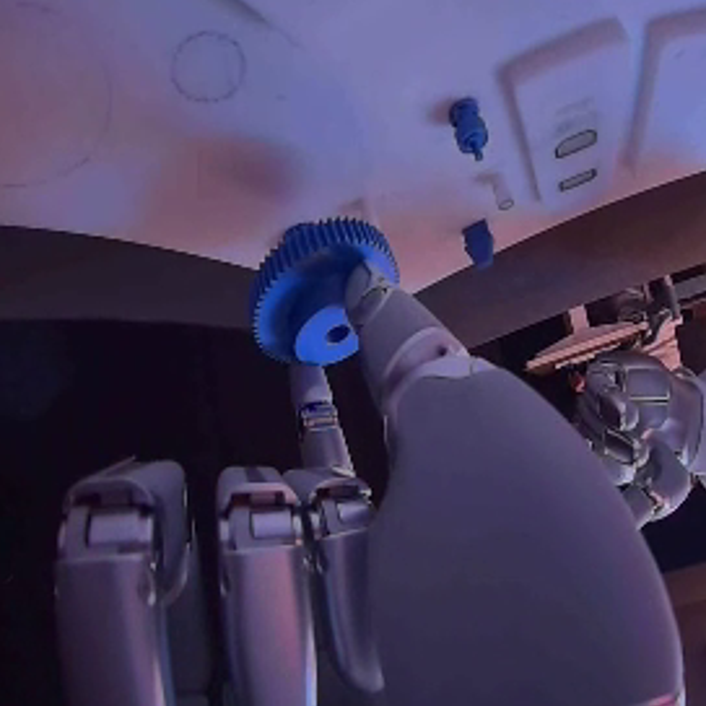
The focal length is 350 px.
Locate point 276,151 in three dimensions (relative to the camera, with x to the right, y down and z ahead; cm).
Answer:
(-3.3, -6.8, 13.9)

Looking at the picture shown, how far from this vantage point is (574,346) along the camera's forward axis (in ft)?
4.327

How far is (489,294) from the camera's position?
0.401 m

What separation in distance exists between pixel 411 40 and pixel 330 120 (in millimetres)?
41

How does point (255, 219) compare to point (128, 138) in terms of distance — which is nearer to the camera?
point (128, 138)

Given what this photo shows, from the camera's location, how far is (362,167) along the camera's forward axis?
0.530 ft

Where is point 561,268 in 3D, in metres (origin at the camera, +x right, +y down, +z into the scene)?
(0.240, -0.088, 0.363)

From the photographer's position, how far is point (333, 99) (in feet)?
0.403

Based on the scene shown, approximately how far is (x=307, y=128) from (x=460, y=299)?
30.0 cm

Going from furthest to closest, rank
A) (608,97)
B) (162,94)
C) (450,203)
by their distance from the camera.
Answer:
(450,203) > (608,97) > (162,94)

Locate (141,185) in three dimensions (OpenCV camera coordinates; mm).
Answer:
(-87, -57, 128)

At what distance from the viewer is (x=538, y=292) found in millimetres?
431

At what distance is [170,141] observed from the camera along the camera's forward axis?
0.116 m

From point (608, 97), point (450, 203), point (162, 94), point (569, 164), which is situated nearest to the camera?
point (162, 94)

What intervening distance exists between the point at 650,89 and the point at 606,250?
10.24 inches

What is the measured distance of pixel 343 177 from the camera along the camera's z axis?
165mm

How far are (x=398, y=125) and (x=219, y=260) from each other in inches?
4.55

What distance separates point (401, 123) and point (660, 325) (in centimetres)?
149.5

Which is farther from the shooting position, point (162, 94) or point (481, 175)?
point (481, 175)

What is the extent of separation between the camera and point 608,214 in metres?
0.245

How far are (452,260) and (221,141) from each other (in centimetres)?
20.8

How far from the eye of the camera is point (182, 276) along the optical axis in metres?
0.198

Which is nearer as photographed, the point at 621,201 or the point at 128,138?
the point at 128,138
